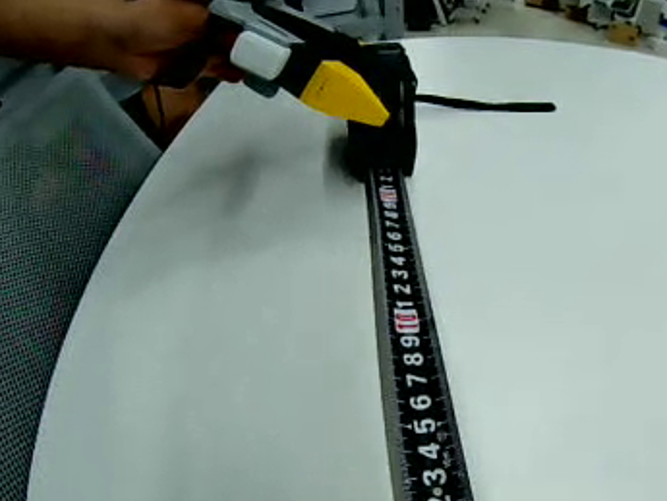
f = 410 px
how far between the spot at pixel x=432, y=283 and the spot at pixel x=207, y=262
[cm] 14.0 centimetres
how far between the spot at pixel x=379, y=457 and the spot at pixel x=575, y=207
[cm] 19.4 centimetres
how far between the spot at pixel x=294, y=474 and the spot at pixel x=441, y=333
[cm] 9.0 centimetres
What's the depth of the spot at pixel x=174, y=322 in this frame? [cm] 22.1 centimetres
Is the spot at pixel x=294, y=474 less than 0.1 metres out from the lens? nope
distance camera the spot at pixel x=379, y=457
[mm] 142 millimetres
